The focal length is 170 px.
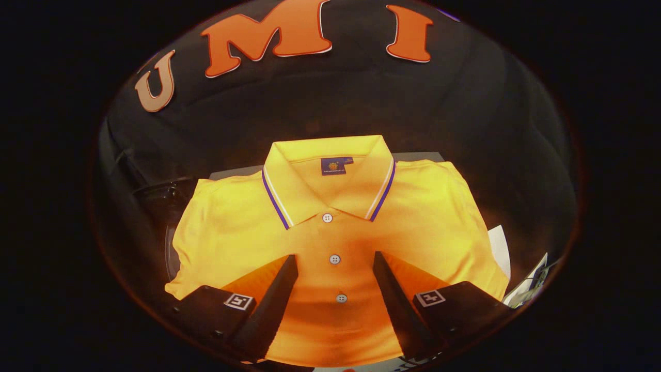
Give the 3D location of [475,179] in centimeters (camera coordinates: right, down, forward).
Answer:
(103.2, -7.2, 89.0)

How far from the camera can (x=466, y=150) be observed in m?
0.838

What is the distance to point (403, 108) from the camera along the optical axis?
1.891ft

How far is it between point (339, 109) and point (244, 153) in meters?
0.456

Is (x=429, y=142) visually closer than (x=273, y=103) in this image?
No

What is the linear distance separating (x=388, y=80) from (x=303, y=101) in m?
0.328

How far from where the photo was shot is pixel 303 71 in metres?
0.397

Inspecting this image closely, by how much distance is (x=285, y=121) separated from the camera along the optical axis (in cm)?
56.1

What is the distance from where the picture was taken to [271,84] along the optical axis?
1.370ft

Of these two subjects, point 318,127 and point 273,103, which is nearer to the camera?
point 273,103

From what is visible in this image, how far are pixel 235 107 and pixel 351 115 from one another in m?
0.451

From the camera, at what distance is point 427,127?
26.45 inches

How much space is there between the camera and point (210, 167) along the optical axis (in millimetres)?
650

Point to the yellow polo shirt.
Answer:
(439, 217)

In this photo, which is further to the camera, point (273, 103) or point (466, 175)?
point (466, 175)

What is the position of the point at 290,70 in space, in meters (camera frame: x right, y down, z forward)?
(-0.143, -0.435, 0.386)

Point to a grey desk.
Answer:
[418, 157]

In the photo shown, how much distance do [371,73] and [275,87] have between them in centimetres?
33.5

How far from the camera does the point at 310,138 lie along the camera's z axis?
2.139 feet
